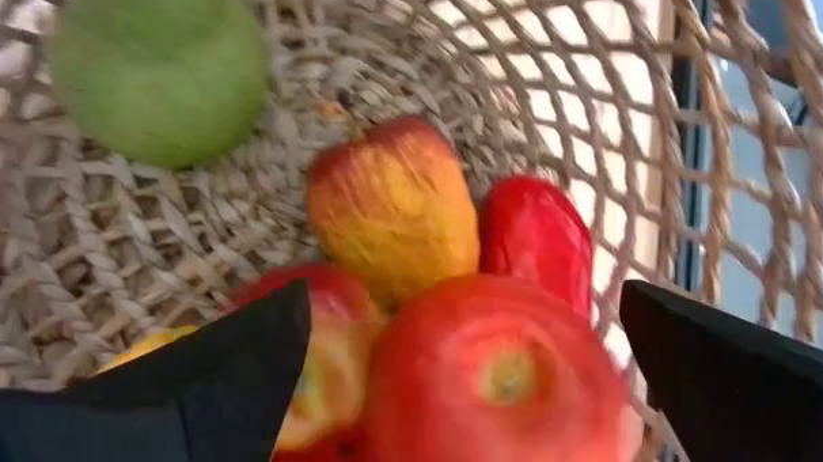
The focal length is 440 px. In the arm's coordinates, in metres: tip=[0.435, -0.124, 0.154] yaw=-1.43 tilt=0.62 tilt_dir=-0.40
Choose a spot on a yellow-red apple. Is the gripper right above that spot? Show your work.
Yellow-red apple: at (394, 205)
Going straight down, the gripper lands at: (393, 295)
Offset right in the image ≈ -0.003 m
Offset up in the image ≈ 0.035 m
Image right, in the arm's axes = (cos(yaw), sin(yaw)) = (cos(-1.43), sin(-1.43)) = (0.140, -0.990)
Image up, in the arm's axes = (-sin(yaw), cos(yaw)) = (0.990, 0.140)
Move = offset right × image right + offset up × image up = -0.003 × (0.140, -0.990) + 0.035 × (0.990, 0.140) = (0.034, 0.008) m
New position = tip + move = (0.435, -0.124) + (0.034, 0.008) = (0.469, -0.116) m
Length of the move = √(0.034² + 0.008²) = 0.035 m
Lined up (within 0.02 m)? 0.035 ≥ 0.02, so no
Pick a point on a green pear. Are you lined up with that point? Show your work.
Green pear: at (155, 61)
Going straight down, the gripper lands at: (393, 295)
Offset right in the image ≈ -0.089 m
Offset up in the image ≈ 0.081 m
Image right, in the arm's axes = (cos(yaw), sin(yaw)) = (cos(-1.43), sin(-1.43)) = (0.140, -0.990)
Image up, in the arm's axes = (-sin(yaw), cos(yaw)) = (0.990, 0.140)
Move = offset right × image right + offset up × image up = -0.089 × (0.140, -0.990) + 0.081 × (0.990, 0.140) = (0.068, 0.099) m
New position = tip + move = (0.435, -0.124) + (0.068, 0.099) = (0.503, -0.025) m
Length of the move = √(0.068² + 0.099²) = 0.120 m
Lined up (within 0.02 m)? 0.120 ≥ 0.02, so no
